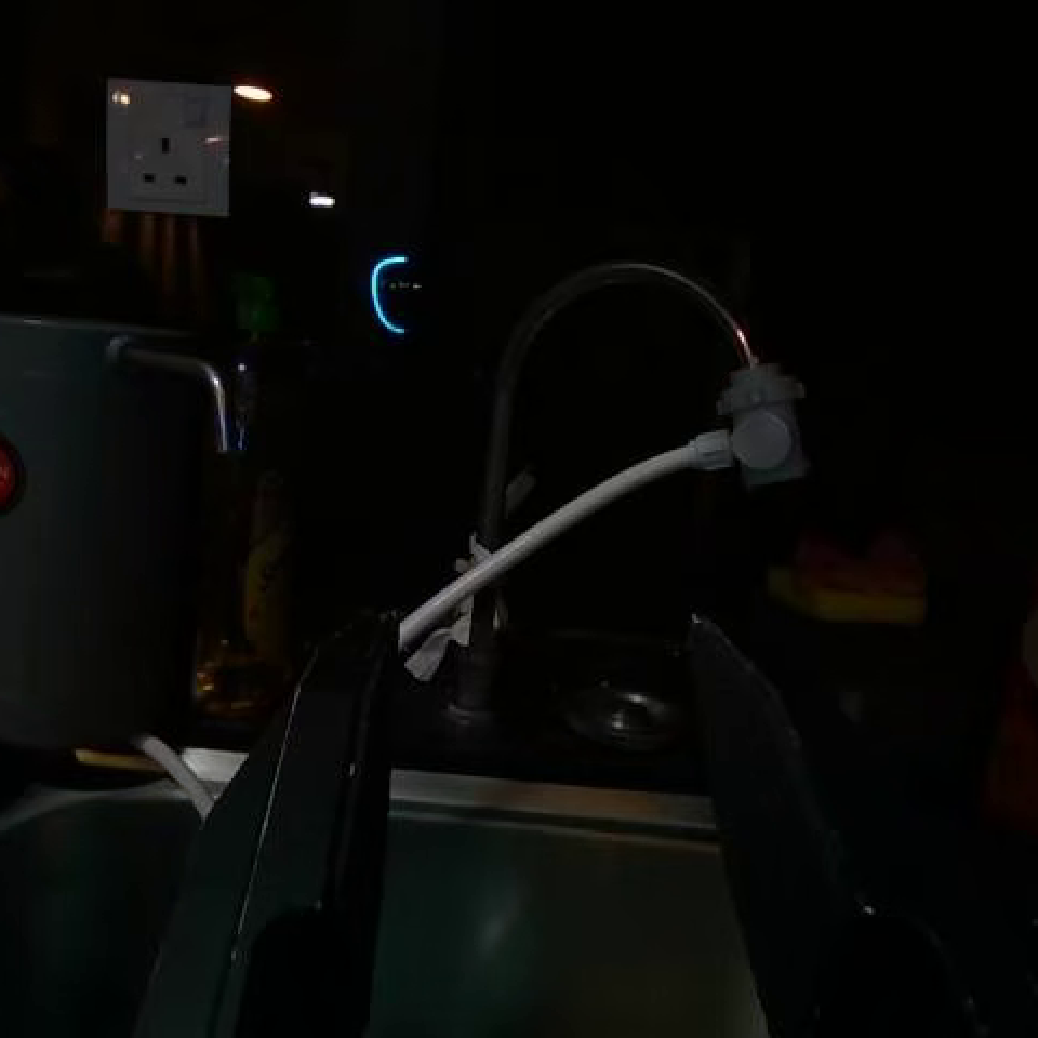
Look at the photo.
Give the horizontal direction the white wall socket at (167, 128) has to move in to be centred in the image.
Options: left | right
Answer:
right
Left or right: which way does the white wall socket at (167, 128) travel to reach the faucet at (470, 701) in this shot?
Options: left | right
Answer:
right
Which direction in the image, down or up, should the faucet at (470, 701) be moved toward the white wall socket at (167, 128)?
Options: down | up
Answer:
up
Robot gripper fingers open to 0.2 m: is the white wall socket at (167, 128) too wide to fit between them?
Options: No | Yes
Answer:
No
